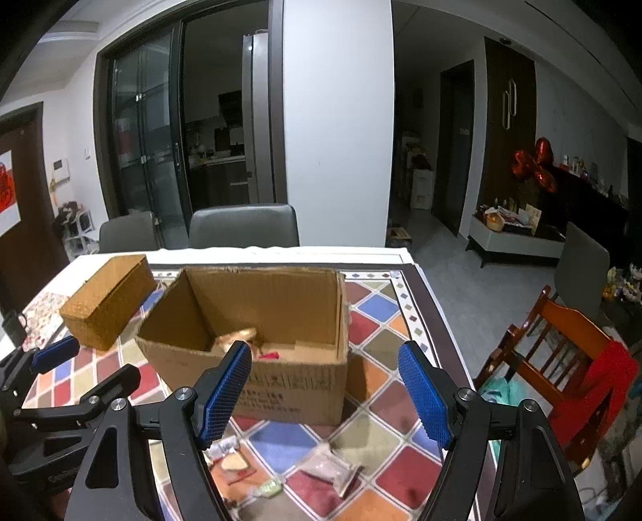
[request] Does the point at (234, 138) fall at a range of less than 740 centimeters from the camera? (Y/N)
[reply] Y.
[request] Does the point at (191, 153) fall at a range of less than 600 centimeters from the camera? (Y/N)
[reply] Y.
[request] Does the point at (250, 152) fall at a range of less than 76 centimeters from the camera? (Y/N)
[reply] N.
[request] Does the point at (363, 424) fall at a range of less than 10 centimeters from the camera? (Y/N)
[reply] N.
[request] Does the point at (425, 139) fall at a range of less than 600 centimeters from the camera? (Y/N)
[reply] Y.
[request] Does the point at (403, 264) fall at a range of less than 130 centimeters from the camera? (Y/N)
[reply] Y.
